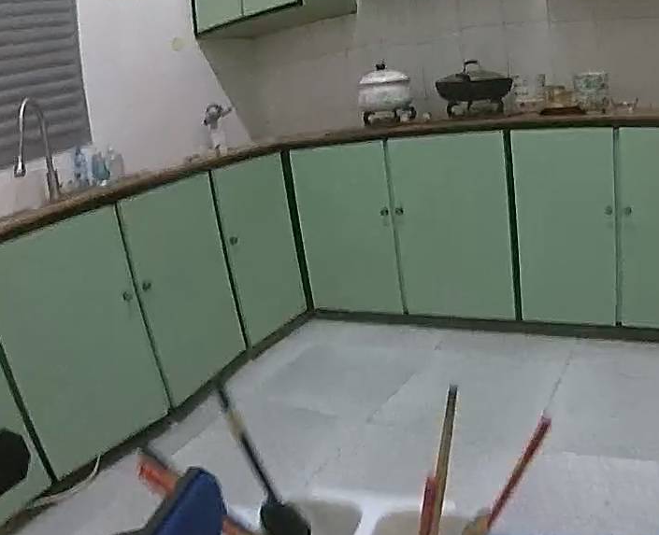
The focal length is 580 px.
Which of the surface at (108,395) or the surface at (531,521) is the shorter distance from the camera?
the surface at (531,521)
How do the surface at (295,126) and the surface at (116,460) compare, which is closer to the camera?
the surface at (116,460)
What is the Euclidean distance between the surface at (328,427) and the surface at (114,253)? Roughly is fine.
0.8m
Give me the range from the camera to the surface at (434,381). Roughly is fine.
1.8m
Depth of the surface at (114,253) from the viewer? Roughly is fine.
1.7m
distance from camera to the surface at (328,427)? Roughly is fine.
1.7m
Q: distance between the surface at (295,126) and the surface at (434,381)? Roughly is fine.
1.7m
